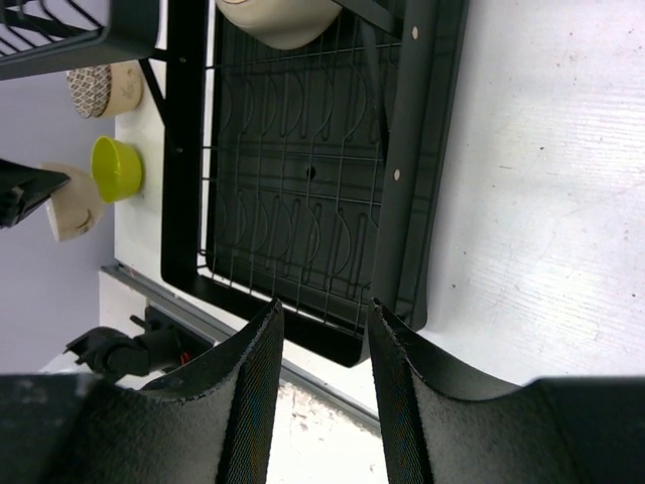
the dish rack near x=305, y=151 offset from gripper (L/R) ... left 2.5 cm
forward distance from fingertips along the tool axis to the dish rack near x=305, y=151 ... 26.4 cm
